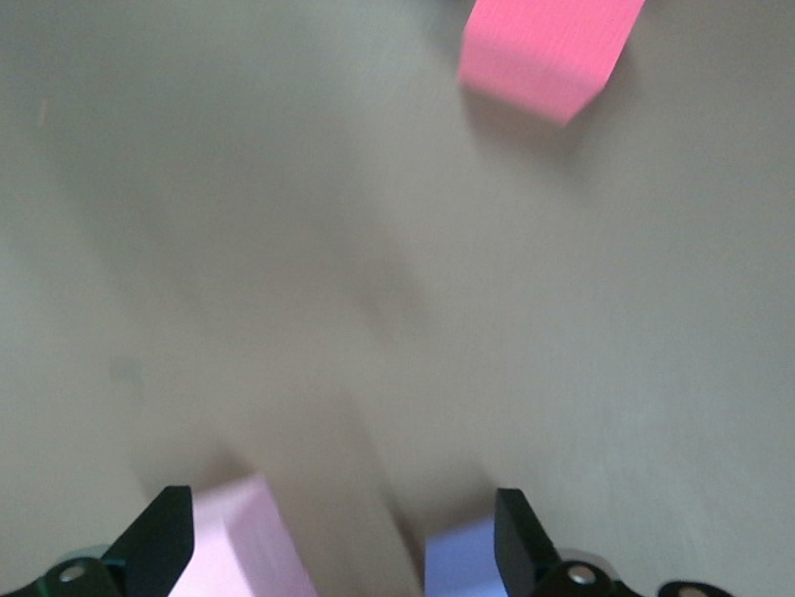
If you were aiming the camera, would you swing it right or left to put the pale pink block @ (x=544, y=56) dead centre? Right.
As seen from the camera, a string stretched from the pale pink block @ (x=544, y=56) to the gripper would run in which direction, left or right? Left.
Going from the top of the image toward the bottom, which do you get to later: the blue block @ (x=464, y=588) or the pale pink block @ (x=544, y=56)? The blue block.
